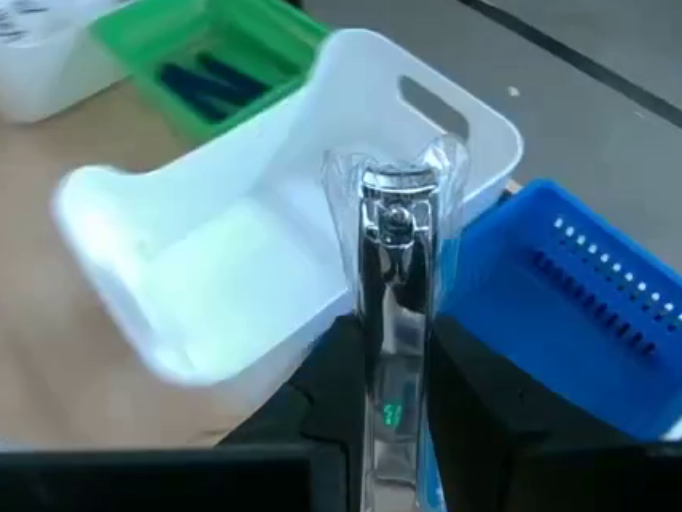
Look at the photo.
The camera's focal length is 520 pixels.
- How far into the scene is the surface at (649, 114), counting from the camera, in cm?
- I'd say 155.2 cm.
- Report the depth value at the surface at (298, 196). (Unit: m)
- The surface at (298, 196) sits about 0.328 m away.
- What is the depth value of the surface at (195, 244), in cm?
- 31.4 cm.
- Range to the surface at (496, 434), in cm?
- It's about 6.3 cm away.
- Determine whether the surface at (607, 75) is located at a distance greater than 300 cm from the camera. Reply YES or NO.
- NO
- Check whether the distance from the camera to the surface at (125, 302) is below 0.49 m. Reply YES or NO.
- YES
